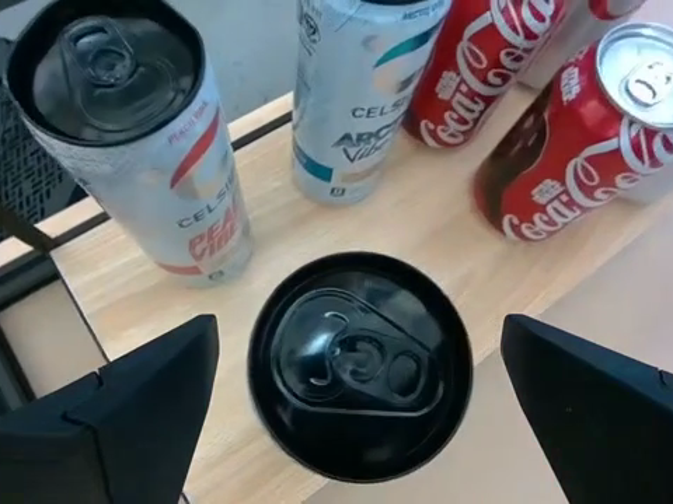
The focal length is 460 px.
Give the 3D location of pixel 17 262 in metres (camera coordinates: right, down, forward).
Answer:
(-0.206, 0.007, 0.283)

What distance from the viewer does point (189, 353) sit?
0.09 meters

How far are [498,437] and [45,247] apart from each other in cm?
30.3

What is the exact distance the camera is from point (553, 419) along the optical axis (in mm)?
89

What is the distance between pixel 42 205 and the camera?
1.954 feet

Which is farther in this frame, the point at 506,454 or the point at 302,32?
the point at 506,454

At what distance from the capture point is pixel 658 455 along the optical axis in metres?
0.07

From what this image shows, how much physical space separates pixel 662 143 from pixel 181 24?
0.20 m

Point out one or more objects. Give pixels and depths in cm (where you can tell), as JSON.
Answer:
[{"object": "red cola cans", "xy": [596, 133], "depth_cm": 20.1}, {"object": "dark-topped can", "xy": [356, 367]}]

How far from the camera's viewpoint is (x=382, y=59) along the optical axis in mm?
171

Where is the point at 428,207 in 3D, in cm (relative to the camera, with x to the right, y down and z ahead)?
(6.0, -2.9, 29.9)

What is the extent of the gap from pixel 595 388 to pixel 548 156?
0.17 meters

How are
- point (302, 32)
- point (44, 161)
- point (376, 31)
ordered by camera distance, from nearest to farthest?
point (376, 31)
point (302, 32)
point (44, 161)

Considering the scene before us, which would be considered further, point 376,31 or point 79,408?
point 376,31

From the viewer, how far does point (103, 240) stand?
259mm

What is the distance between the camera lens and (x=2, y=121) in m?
0.64

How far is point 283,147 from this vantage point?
299mm

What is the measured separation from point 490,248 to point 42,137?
25.0cm
